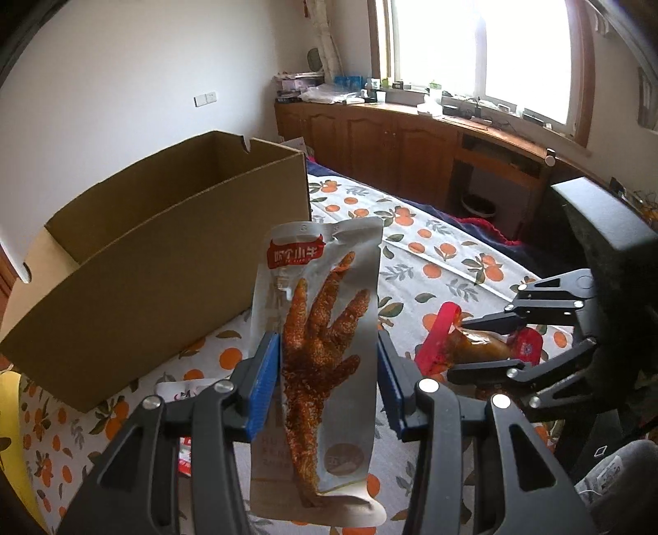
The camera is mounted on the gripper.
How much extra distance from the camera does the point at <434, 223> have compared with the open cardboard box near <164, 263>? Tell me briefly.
Looks like 0.176 metres.
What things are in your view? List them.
Cardboard box, snack packets, robot grippers, patterned tablecloth, wooden cabinets, window, light switch
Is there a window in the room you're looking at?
Yes, there is a bright window in the background.
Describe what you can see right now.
My gripper is at a packet picturing a chicken foot, above a table with a fruit-patterned cloth, with an open cardboard box to the left, another gripper holding a red and brown packet to the right, and wooden cabinets under a window behind.
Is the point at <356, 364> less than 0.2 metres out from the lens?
yes
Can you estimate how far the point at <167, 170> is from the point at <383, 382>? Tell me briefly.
The distance is about 0.364 metres.
